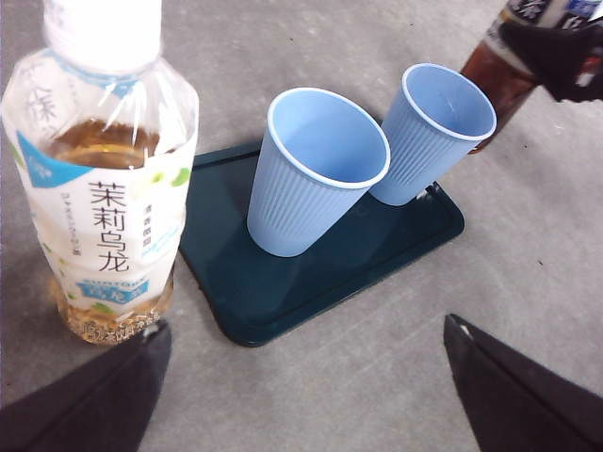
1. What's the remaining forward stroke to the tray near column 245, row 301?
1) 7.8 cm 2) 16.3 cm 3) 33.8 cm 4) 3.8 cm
2)
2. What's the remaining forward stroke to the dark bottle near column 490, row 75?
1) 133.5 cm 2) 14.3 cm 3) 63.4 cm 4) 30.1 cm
4)
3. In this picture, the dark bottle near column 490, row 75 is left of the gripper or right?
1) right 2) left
1)
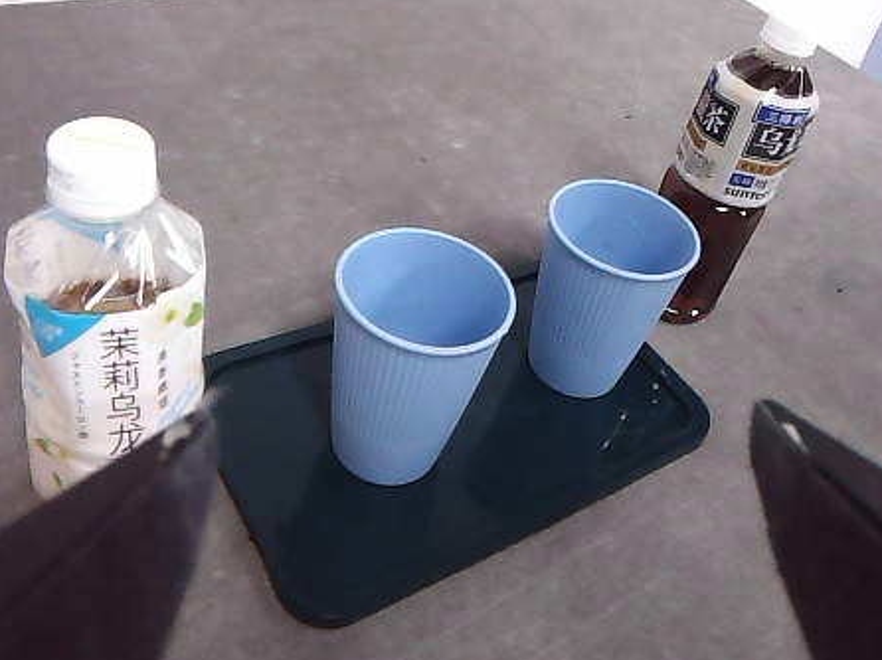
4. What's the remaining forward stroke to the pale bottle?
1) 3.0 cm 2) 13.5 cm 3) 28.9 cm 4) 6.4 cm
2)
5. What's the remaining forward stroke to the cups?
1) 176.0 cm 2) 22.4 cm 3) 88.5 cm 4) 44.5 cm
2)
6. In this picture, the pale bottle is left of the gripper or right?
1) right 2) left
2)
